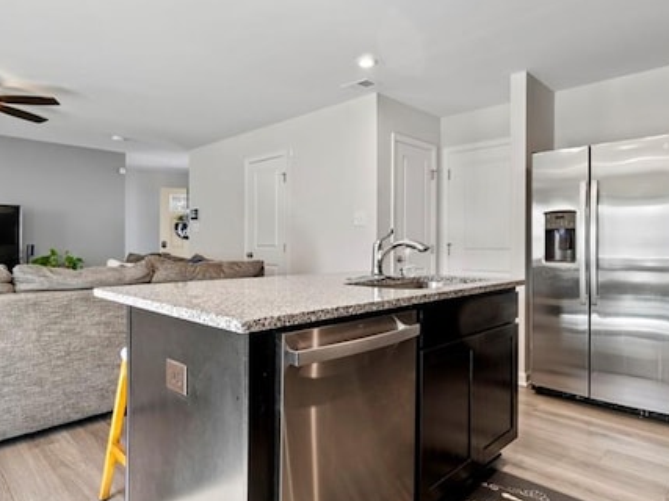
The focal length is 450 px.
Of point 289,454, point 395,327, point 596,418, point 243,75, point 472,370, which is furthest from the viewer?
point 243,75

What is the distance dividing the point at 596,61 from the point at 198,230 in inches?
202

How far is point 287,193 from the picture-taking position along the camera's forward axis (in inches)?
195

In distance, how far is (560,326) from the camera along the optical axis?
323 centimetres

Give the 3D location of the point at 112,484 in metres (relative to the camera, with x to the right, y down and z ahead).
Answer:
(-1.02, 1.07, 2.05)

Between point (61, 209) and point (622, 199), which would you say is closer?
point (622, 199)

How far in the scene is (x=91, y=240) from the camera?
6718mm

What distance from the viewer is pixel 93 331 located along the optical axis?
269 centimetres

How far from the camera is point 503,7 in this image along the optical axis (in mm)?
2549

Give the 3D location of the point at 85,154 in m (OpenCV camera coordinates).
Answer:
(-3.71, -1.44, 6.66)

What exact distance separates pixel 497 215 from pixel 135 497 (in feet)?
12.4

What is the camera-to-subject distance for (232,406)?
1.17m

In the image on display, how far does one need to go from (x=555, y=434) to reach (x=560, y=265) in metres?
1.19

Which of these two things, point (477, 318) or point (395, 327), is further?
point (477, 318)

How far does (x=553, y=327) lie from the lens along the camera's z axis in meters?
3.26

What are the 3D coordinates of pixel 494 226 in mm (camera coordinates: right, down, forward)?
(1568, -239, 4367)

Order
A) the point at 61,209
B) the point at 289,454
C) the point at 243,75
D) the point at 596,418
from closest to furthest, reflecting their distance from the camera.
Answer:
the point at 289,454
the point at 596,418
the point at 243,75
the point at 61,209

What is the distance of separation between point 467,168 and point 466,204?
1.22ft

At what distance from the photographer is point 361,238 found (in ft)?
13.6

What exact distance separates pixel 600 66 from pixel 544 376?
2388mm

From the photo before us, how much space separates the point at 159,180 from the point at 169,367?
7499mm

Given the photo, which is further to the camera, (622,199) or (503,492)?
(622,199)

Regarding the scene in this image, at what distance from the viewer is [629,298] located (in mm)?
2941
